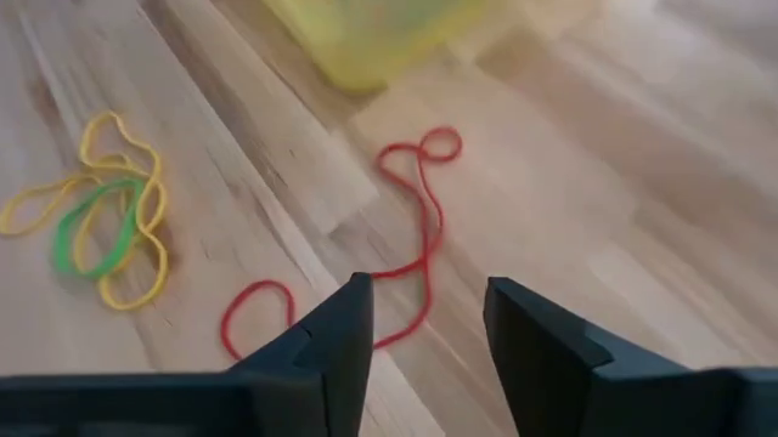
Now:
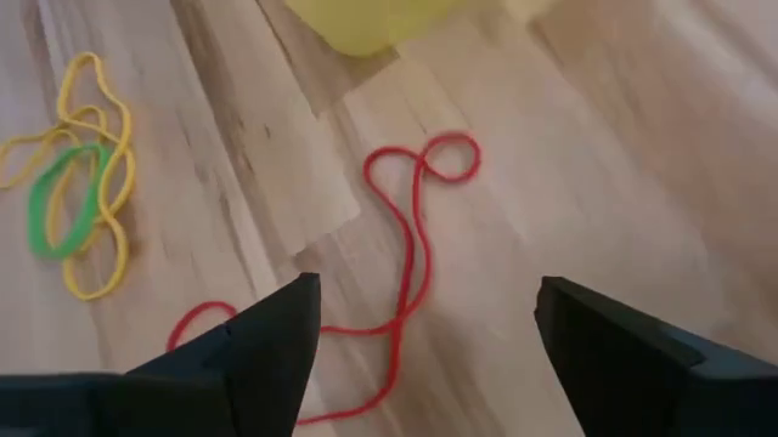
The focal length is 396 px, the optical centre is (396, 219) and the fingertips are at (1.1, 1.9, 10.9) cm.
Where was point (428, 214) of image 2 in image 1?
[432, 183]
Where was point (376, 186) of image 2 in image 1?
[388, 171]
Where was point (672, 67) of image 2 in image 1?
[572, 79]
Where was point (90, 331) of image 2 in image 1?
[131, 335]
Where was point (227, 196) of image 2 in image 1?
[261, 201]
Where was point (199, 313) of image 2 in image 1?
[248, 296]
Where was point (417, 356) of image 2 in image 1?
[444, 280]
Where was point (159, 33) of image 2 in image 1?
[178, 91]
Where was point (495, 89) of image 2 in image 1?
[462, 100]
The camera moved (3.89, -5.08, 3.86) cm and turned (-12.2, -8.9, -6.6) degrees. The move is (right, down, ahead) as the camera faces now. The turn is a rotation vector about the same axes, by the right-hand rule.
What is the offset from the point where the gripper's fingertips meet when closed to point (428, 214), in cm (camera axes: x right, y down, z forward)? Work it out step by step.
Same point in image 1: (432, 183)
Lens distortion: small
Without the rotation = (432, 183) rotated by (12.2, 8.9, 6.6) degrees = (508, 101)
Parallax in y = 101 - 214 = -113 px
Pixels from centre = 101 - 219 = -118 px
Depth = (focal length * move down - pixels from centre * move ahead) / parallax = (396 * (-5.08) - (-118) * 3.86) / (-113) = (-2011.68 - (-455.48)) / (-113) = -1556.2 / (-113) = 13.8 cm
Right of the camera = (x - centre x) * depth / focal length = (428 - 396) * 13.8 / 396 = 1.1 cm
Down from the camera = (y - centre y) * depth / focal length = (214 - 219) * 13.8 / 396 = -0.2 cm
Offset = (right, down, depth) - fingertips = (1.1, -0.2, 13.8) - (1.1, 1.9, 10.9) = (0.0, -2.1, 2.9) cm
Would the fingertips close on that exact spot? no
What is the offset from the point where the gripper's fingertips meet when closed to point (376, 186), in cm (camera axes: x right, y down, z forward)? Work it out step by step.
Same point in image 1: (388, 171)
Lens distortion: small
Without the rotation = (388, 171) rotated by (12.2, 8.9, 6.6) degrees = (462, 84)
Parallax in y = 84 - 186 = -102 px
Pixels from centre = 84 - 219 = -135 px
Depth = (focal length * move down - pixels from centre * move ahead) / parallax = (396 * (-5.08) - (-135) * 3.86) / (-102) = (-2011.68 - (-521.1)) / (-102) = -1490.58 / (-102) = 14.6 cm
Right of the camera = (x - centre x) * depth / focal length = (376 - 396) * 14.6 / 396 = -0.7 cm
Down from the camera = (y - centre y) * depth / focal length = (186 - 219) * 14.6 / 396 = -1.2 cm
Offset = (right, down, depth) - fingertips = (-0.7, -1.2, 14.6) - (1.1, 1.9, 10.9) = (-1.8, -3.1, 3.7) cm
Would the fingertips close on that exact spot? no
